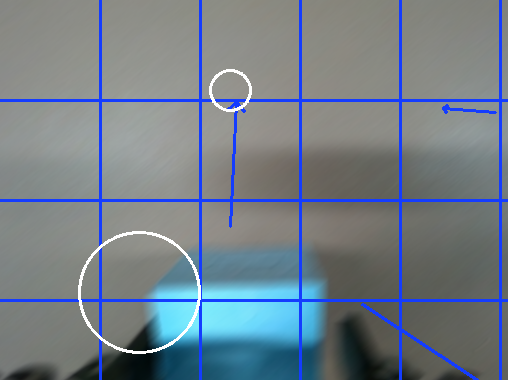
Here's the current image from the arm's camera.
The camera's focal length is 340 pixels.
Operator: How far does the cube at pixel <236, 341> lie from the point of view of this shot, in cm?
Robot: Approximately 11.6 cm.
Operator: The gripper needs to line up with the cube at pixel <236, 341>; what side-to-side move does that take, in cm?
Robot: 0.3 cm left.
